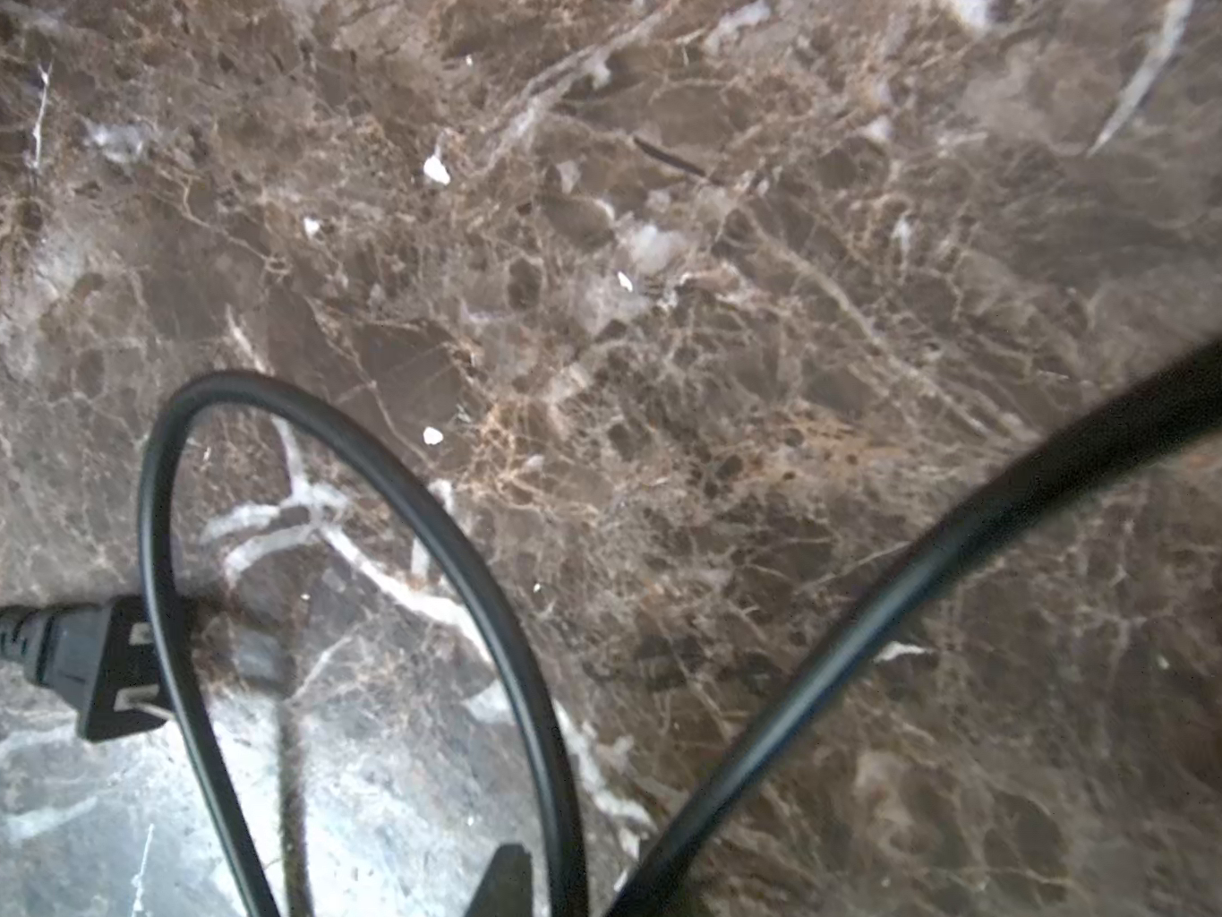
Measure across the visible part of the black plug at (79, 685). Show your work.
Actual size ≈ 2.8 cm
Opposite edges: (61, 605), (92, 740)
Size in pixels = √((92 - 61)² + (740 - 605)²) = 139 px
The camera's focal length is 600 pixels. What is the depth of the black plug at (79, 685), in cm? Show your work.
Depth = focal length · actual size / size in pixels = 600 · 2.8 / 139 = 12.1 cm
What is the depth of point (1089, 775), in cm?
11.3
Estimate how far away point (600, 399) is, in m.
0.128
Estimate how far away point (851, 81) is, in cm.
12.7
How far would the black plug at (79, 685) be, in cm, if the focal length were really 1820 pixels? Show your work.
Depth = focal length · actual size / size in pixels = 1820 · 2.8 / 139 = 36.7 cm
